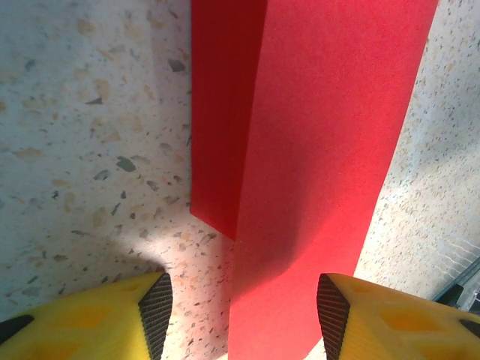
| Wrist camera up/down from the tool axis toward the paper located at <322, 142> | Up |
| the paper located at <322, 142> left-right relation to gripper | Right |
